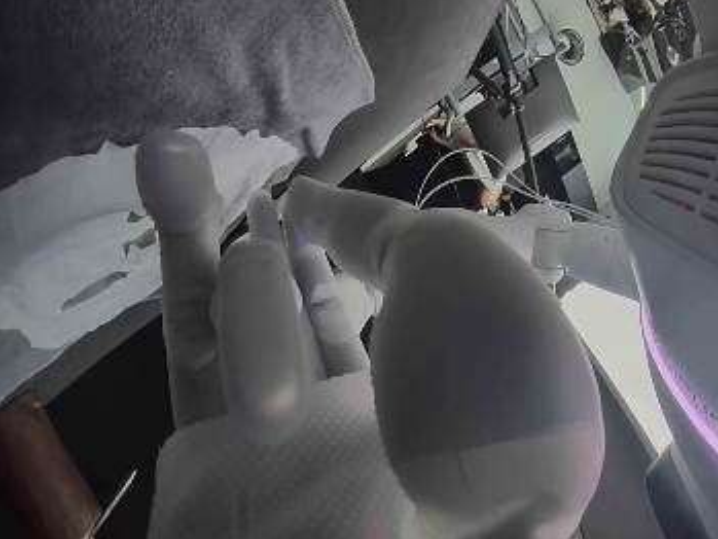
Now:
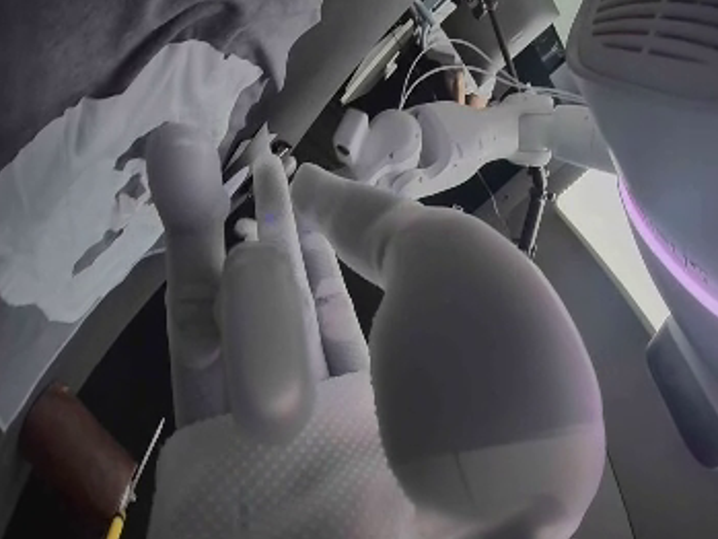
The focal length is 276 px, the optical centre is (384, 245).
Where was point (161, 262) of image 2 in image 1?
[160, 301]
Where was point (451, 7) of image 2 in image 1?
[477, 99]
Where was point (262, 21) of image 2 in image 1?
[316, 102]
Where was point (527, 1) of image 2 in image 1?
[549, 103]
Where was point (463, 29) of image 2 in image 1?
[489, 126]
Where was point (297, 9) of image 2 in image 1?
[348, 90]
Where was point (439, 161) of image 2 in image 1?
hidden
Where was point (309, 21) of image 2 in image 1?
[356, 103]
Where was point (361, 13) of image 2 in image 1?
[401, 100]
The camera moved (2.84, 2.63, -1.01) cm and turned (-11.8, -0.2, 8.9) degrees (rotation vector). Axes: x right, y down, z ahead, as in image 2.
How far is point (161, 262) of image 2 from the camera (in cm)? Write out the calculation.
In image 1: (160, 301)
Lens distortion: too large to triangulate
Depth by eye ~ 34.3 cm
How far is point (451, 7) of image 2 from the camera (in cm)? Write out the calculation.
In image 1: (477, 99)
Lens distortion: too large to triangulate
Depth by eye ~ 111.3 cm
